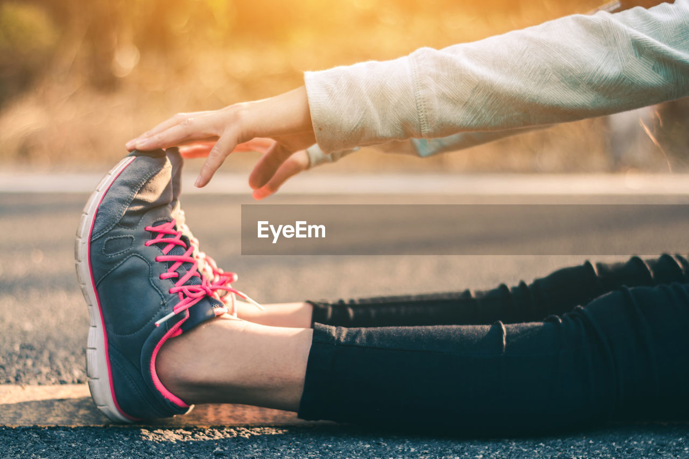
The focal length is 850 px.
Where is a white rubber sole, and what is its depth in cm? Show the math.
Location: (91, 297)
Endpoints: (101, 179), (105, 415)
Apparent size = sqrt((105 - 101)^2 + (415 - 179)^2) = 236 px
True size ≈ 21.5 cm
Depth = focal length * true size / apparent size = 850 * 21.5 / 236 = 77.4 cm
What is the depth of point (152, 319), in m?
0.762
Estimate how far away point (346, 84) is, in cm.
73.9
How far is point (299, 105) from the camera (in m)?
0.752
